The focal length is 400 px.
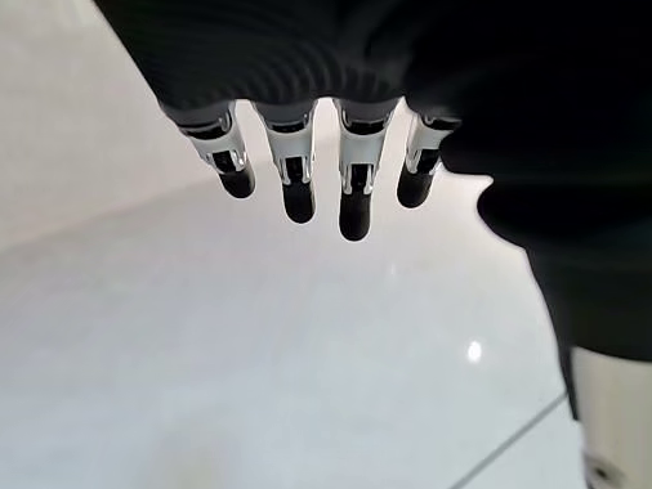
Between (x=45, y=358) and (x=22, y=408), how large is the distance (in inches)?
3.66

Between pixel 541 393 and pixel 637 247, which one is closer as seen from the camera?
pixel 637 247

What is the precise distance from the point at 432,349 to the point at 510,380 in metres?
0.162

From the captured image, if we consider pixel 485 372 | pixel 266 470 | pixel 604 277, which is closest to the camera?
pixel 604 277

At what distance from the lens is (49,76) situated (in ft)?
2.770

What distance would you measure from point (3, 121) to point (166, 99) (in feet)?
3.287

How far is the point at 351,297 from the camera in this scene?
885mm

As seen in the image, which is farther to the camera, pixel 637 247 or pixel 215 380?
pixel 215 380

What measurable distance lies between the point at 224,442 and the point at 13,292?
53.4 centimetres

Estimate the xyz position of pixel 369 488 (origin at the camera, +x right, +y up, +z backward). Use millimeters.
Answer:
(71, -402, -632)

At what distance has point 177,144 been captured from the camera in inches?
42.14

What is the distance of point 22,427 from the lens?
2.155 feet

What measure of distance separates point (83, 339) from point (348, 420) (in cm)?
52.6

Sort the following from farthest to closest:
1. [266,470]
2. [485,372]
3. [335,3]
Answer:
[485,372]
[266,470]
[335,3]

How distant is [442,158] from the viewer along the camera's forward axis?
0.265 ft

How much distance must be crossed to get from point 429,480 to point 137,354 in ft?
1.890

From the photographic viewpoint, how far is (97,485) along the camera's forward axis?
61.3cm

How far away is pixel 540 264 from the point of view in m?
0.099

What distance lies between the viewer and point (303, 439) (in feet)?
2.229

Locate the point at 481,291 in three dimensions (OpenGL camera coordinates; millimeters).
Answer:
(358, -109, -909)

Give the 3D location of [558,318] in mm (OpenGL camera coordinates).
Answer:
(83, -27, -140)

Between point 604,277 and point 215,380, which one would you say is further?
point 215,380

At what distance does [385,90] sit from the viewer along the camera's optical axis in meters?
0.073
